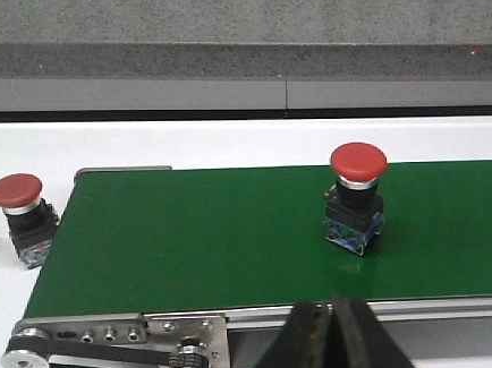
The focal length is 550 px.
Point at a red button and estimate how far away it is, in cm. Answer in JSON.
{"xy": [357, 161], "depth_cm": 35.9}
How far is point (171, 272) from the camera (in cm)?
38.6
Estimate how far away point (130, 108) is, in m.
0.64
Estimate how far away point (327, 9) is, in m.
0.66
